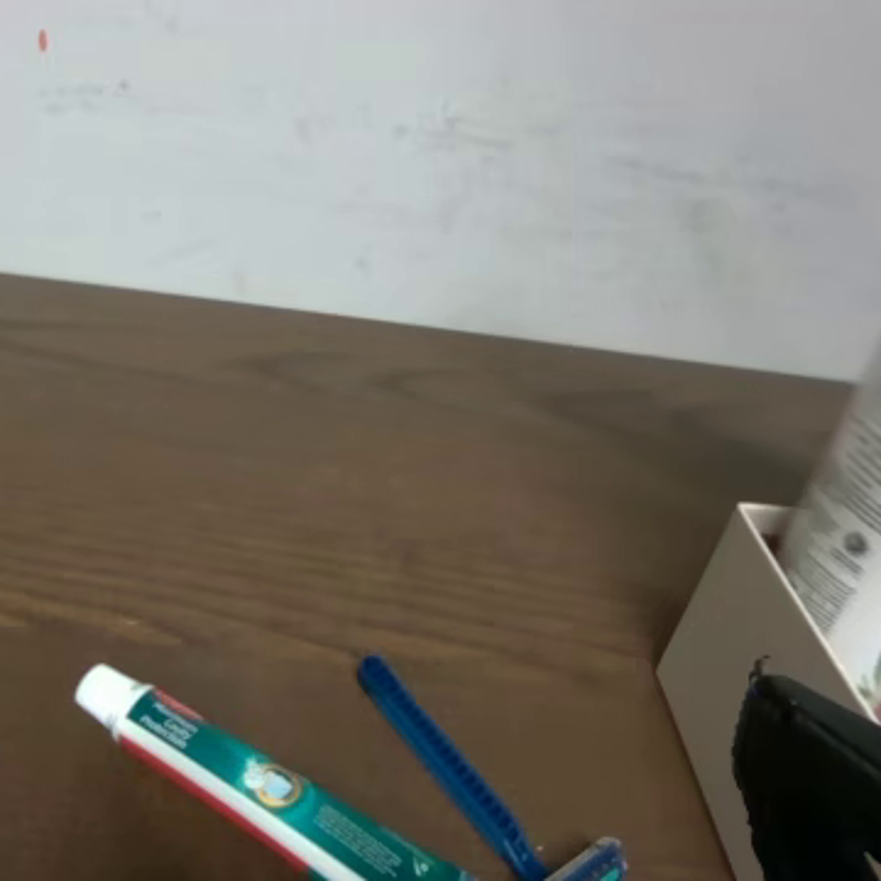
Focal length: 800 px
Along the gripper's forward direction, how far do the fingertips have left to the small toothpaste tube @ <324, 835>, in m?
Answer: 0.096m
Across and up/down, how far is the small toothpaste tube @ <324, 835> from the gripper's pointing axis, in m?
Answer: 0.005m left, 0.145m down
